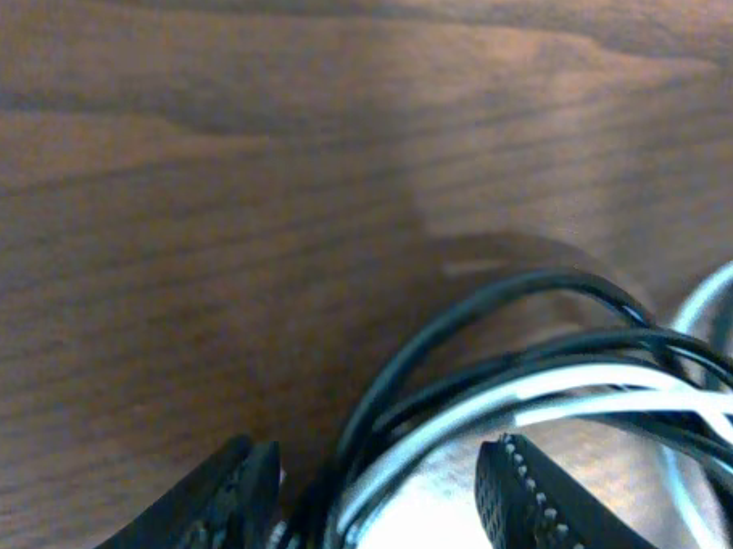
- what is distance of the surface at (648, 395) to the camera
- Roughly 3.9 inches from the viewpoint.
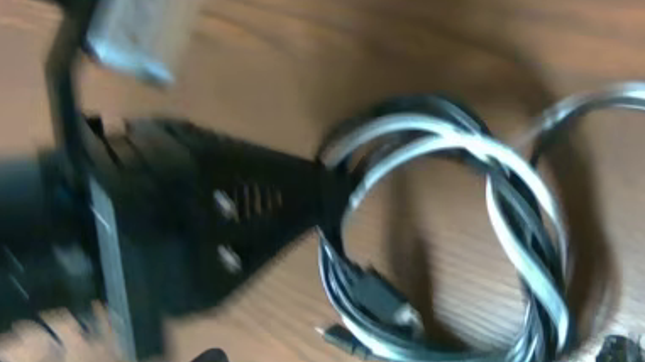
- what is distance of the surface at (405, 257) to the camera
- Roughly 10.9 inches from the viewpoint.
